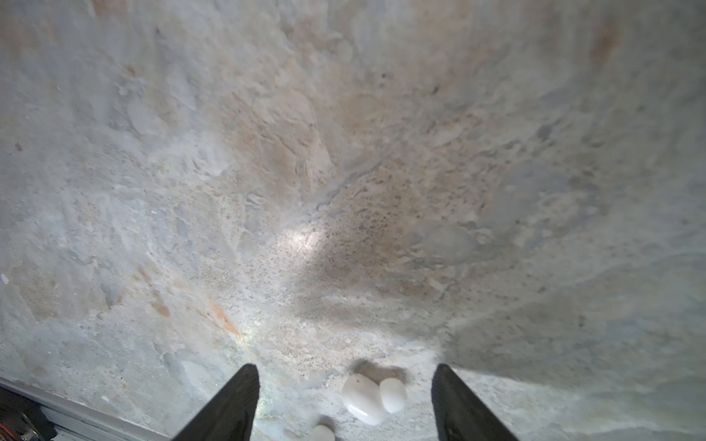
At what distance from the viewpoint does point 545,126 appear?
63 millimetres

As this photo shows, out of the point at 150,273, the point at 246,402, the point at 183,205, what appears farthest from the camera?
the point at 150,273

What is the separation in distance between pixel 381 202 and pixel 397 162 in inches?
0.51

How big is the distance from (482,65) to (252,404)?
0.119 m

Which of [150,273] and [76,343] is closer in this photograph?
[150,273]

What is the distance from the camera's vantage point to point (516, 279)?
0.081 metres

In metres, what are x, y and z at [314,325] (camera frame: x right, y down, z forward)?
(-0.011, 0.037, 0.112)

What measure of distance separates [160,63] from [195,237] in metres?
0.061

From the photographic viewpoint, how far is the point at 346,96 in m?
0.073

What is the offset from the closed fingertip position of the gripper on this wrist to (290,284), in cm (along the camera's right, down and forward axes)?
(-2.0, -3.2, 1.2)

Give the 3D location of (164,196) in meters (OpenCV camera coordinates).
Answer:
(-0.075, -0.017, 0.106)

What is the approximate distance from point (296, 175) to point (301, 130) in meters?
0.014

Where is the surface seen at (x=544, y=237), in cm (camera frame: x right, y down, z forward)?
(6.1, 0.0, 7.4)

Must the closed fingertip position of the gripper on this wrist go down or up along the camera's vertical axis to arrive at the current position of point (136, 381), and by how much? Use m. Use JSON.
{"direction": "down", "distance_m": 0.047}

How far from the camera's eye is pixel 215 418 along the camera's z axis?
2.68 inches

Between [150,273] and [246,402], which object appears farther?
[150,273]

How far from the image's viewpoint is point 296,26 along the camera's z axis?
0.227ft

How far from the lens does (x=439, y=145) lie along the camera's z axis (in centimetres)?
7.1

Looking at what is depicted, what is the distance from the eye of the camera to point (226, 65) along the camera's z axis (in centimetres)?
7.8

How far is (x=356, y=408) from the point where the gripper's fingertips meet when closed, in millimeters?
29

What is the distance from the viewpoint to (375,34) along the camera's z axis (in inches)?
2.57

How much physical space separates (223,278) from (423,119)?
0.338 ft

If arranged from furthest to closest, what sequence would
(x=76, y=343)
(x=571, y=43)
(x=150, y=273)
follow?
(x=76, y=343) → (x=150, y=273) → (x=571, y=43)

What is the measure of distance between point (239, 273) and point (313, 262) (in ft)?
0.123

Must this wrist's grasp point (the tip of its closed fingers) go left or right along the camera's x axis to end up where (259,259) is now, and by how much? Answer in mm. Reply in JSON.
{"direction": "left", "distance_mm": 33}

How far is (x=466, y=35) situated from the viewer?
0.199 feet
